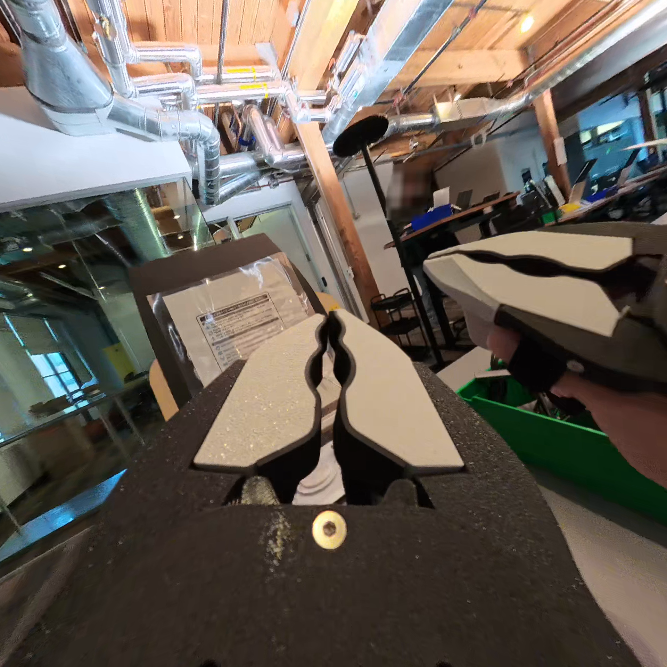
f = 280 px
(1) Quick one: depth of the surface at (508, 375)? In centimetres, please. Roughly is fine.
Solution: Around 46cm.
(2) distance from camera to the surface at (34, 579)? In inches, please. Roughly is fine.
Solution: Around 73in.
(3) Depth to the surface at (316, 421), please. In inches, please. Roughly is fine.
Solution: Around 3in.
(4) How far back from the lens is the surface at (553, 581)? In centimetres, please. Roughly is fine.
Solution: Around 5cm.
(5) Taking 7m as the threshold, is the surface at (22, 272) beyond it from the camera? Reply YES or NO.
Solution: NO.
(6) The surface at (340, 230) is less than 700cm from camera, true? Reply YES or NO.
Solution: YES.
